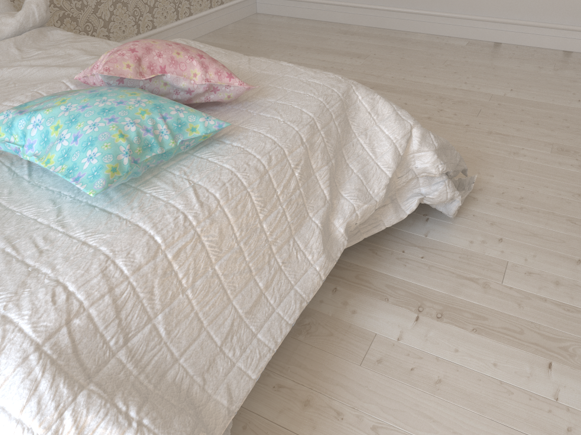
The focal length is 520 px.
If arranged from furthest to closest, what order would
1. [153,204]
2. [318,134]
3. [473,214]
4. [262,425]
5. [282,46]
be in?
[282,46], [473,214], [318,134], [262,425], [153,204]

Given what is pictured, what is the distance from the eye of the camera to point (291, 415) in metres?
1.18

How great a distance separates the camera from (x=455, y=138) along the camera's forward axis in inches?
88.4

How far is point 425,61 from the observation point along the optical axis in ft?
10.1

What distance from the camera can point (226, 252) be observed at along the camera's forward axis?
3.33ft

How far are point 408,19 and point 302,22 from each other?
2.61 feet

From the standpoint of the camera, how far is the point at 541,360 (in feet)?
4.23

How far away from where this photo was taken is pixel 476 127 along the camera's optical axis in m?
2.33

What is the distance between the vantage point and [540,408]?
1.19 metres

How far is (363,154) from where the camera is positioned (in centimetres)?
144

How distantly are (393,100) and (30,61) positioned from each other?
65.5 inches

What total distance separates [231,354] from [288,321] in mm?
165

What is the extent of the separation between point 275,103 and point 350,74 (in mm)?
1719

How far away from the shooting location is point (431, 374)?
1262mm

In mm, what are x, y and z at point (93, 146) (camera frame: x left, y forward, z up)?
(357, 939, 130)

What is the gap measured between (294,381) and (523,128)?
1678mm

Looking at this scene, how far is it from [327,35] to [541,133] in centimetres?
179

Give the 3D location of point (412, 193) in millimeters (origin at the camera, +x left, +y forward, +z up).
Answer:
(-374, 1594, 73)

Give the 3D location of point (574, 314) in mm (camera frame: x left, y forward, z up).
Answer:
(-749, 1405, -256)

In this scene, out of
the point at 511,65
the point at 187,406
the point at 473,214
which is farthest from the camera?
the point at 511,65

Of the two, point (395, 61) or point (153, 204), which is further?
point (395, 61)

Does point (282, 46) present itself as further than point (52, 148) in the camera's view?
Yes
